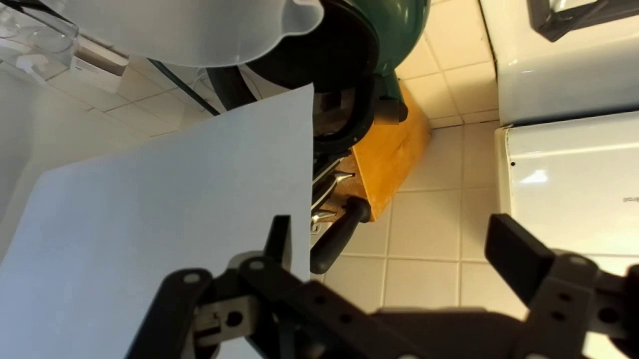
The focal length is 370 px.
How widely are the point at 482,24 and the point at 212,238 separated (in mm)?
369

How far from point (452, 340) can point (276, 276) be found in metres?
0.050

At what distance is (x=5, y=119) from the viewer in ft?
2.177

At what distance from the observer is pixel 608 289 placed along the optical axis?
111 millimetres

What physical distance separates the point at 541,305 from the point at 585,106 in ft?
1.406

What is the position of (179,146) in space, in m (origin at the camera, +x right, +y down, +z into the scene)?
(-0.133, -0.033, 0.343)

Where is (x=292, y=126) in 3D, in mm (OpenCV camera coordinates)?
(-20, -38, 248)

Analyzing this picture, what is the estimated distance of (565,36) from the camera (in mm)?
400

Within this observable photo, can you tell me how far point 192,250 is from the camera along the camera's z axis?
293mm

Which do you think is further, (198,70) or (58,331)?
(198,70)

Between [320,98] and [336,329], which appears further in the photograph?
[320,98]

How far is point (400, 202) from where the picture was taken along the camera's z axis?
2.062 ft

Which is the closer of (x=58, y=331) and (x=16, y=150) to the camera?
(x=58, y=331)

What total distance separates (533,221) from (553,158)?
2.86 inches

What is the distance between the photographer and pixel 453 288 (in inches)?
20.94

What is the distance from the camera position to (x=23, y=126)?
682 mm

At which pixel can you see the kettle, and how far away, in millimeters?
(399, 32), 327 millimeters

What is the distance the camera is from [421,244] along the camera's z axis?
58.2 centimetres
